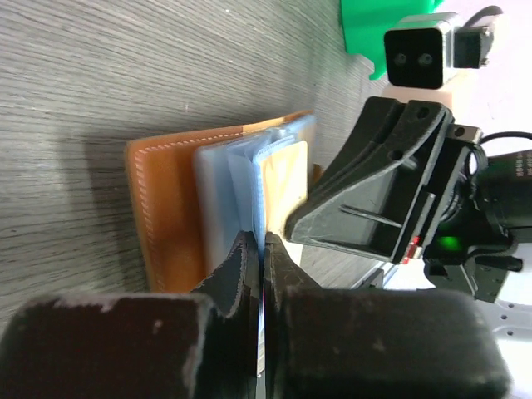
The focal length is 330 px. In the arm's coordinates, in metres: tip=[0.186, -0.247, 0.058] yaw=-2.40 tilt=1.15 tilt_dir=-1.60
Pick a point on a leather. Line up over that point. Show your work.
Leather: at (160, 169)
Where the gripper would land: (187, 228)
Gap right in the image ≈ -0.031 m
Gap up in the image ≈ 0.033 m
Image right, in the arm's axes = (cos(yaw), sin(yaw)) = (cos(-2.40), sin(-2.40)) = (-0.737, -0.675)
Image up, in the arm's axes = (-sin(yaw), cos(yaw)) = (0.675, -0.737)
Move = gap right × image right + gap up × image up = -0.031 × (-0.737, -0.675) + 0.033 × (0.675, -0.737) = (0.045, -0.003) m
Target = tip + move = (0.186, -0.247) + (0.045, -0.003) = (0.231, -0.250) m
Distance to move = √(0.045² + (-0.003)²) = 0.045 m
Lined up to begin with (within 0.02 m)? 0.045 ≥ 0.02, so no
